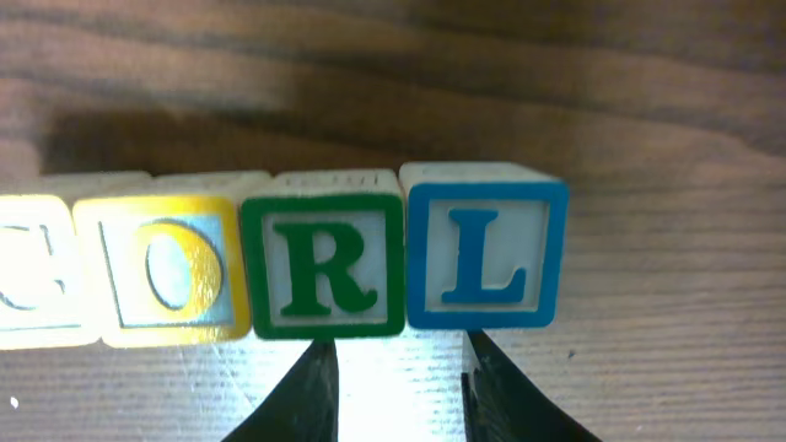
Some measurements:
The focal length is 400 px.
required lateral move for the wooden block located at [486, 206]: Right.
